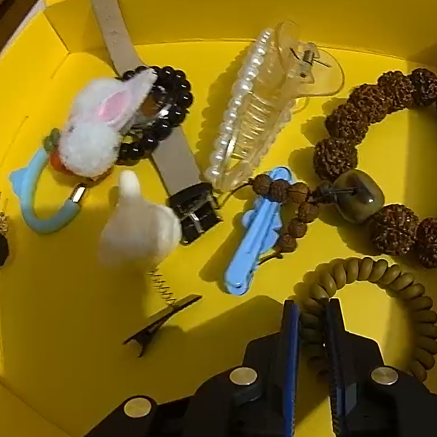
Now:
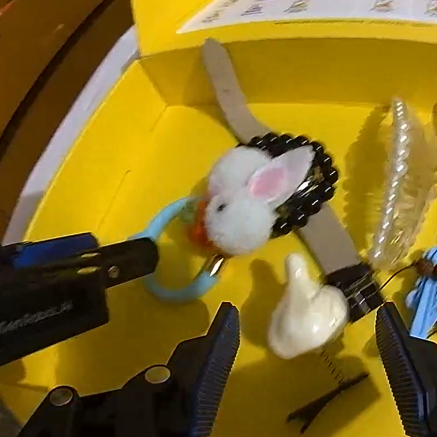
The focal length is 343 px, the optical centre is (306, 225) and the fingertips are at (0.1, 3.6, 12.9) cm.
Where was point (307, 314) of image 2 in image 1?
[128, 227]
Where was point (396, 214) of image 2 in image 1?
[238, 133]
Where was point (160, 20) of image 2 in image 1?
out of view
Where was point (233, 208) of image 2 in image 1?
[76, 130]
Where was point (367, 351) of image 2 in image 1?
[204, 274]
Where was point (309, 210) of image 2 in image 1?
[159, 135]
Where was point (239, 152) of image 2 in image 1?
[98, 82]
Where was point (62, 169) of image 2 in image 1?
out of view
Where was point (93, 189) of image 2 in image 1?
out of view
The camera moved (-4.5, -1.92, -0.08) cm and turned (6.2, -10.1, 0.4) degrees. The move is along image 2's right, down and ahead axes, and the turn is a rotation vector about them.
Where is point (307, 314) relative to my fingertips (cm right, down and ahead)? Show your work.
Match in image 1: (128, 227)
Lens distortion: too large to triangulate
Depth by eye: about 12.5 cm
Right of the camera = (x - centre x) * depth / focal length = (307 - 306) * 12.5 / 343 = 0.0 cm
Down from the camera = (y - centre y) * depth / focal length = (314 - 225) * 12.5 / 343 = 3.2 cm
From the fingertips = (right, down, depth) - fingertips = (0.0, 3.2, 12.5) - (0.1, 3.6, 12.9) = (-0.1, -0.4, -0.4) cm
Between the fingers? yes
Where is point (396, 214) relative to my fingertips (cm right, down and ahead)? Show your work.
Match in image 1: (238, 133)
Lens distortion: small
With the camera's turn undone = (238, 133) rotated by (-6.2, 10.1, -0.4) degrees = (300, 173)
Disparity in x = 300 - 396 = -96 px
Pixels from centre = 300 - 306 = -6 px
Depth = (focal length * move right - pixels from centre * move ahead) / disparity = (343 * (-4.5) - (-6) * (-0.08)) / (-96) = (-1543.5 - 0.48) / (-96) = -1543.98 / (-96) = 16.1 cm
Right of the camera = (x - centre x) * depth / focal length = (396 - 306) * 16.1 / 343 = 4.2 cm
Down from the camera = (y - centre y) * depth / focal length = (214 - 225) * 16.1 / 343 = -0.5 cm
From the fingertips = (right, down, depth) - fingertips = (4.2, -0.5, 16.1) - (0.1, 3.6, 12.9) = (4.1, -4.1, 3.2) cm
Between the fingers? no
